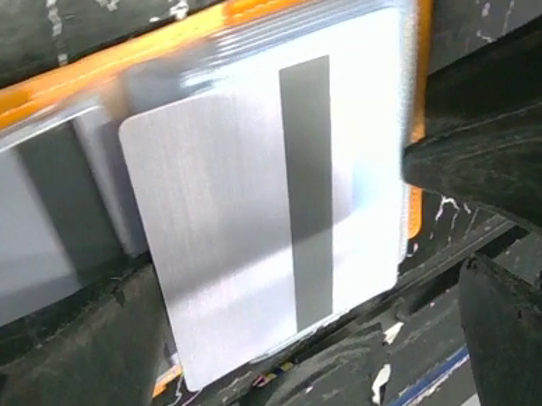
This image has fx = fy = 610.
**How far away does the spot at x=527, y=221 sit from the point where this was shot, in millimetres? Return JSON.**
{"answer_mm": 156}

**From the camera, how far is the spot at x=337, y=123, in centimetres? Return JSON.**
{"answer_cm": 14.4}

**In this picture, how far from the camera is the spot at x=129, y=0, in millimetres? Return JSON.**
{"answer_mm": 119}

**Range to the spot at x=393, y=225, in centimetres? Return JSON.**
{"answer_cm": 17.4}

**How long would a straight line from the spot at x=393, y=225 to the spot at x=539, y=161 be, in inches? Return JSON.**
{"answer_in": 1.8}

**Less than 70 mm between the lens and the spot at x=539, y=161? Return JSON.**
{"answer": false}

